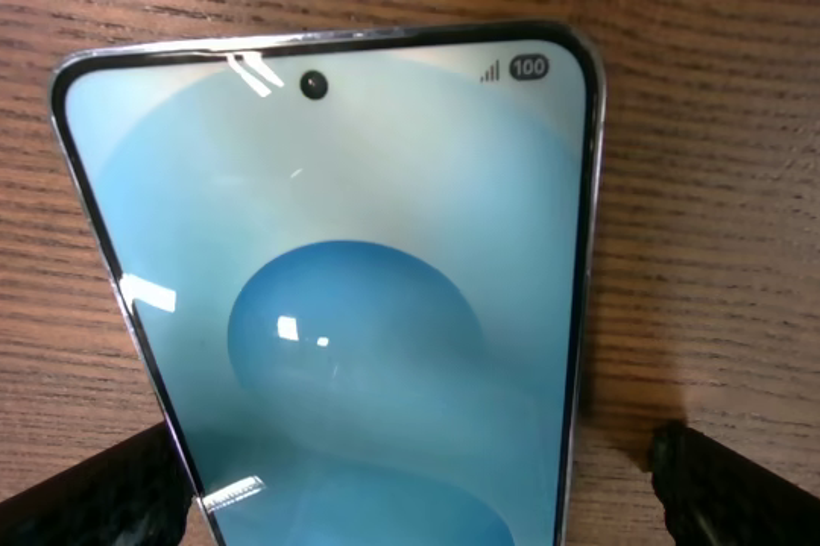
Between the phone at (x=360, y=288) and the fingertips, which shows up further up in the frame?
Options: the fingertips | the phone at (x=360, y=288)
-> the phone at (x=360, y=288)
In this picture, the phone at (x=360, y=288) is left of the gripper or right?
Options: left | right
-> left
